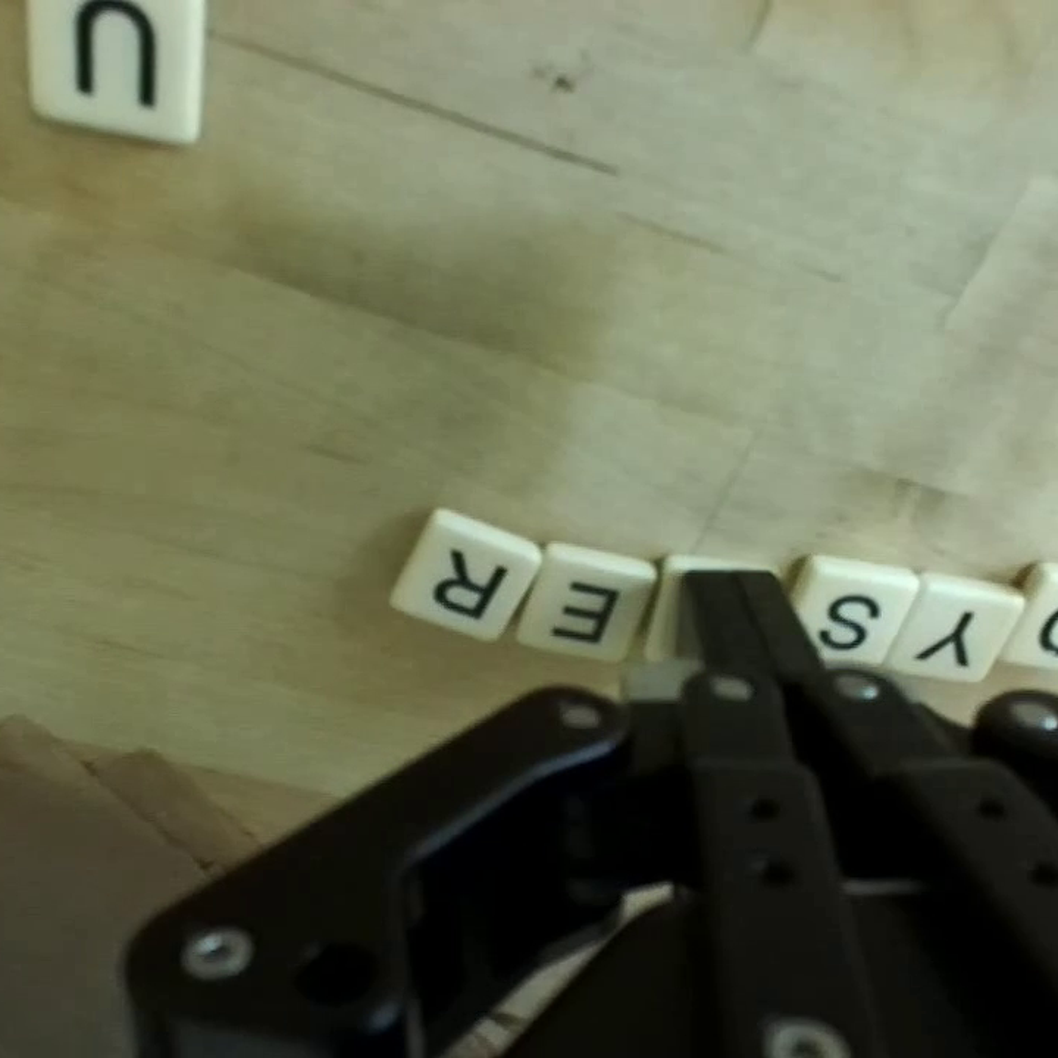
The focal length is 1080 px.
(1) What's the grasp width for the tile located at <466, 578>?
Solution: 1.9 cm
